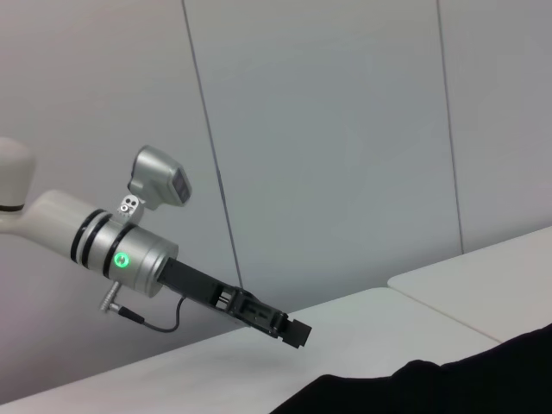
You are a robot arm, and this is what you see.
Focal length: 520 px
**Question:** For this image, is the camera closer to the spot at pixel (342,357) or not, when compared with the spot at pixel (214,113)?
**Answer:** yep

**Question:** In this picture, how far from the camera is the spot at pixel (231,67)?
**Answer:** ~0.767 m

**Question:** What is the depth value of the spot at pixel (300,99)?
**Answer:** ~0.803 m

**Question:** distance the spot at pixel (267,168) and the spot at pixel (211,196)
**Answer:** ~0.097 m

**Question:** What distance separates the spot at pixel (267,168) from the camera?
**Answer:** ~0.810 m

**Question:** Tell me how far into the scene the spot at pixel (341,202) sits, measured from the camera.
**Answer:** ~0.852 m

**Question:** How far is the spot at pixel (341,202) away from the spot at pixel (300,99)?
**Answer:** ~0.179 m

